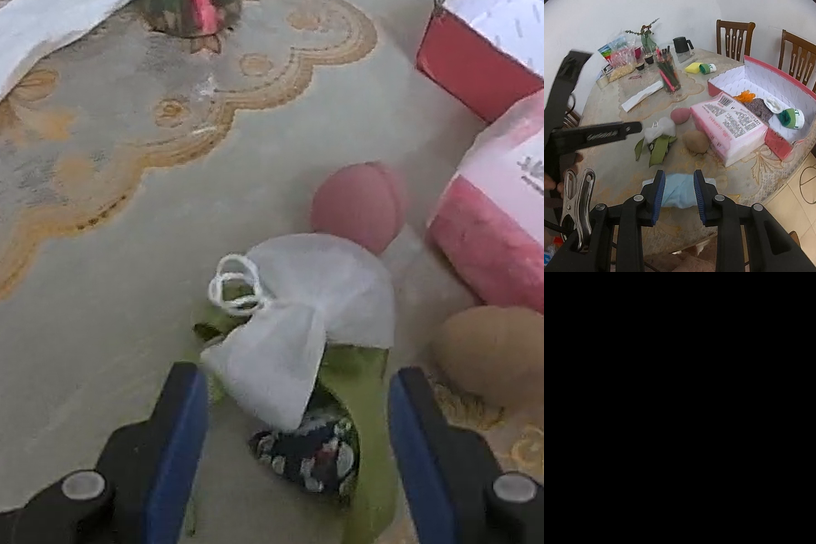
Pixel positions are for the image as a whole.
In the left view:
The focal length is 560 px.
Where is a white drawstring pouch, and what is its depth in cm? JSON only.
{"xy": [299, 317], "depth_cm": 18.9}
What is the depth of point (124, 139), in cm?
26.6
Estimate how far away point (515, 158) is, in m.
0.23
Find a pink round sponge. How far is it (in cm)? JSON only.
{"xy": [358, 207], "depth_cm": 22.3}
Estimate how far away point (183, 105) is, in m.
0.28
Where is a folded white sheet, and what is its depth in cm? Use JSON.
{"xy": [7, 53], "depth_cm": 26.3}
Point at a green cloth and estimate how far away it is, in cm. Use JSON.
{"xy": [367, 463], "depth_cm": 17.0}
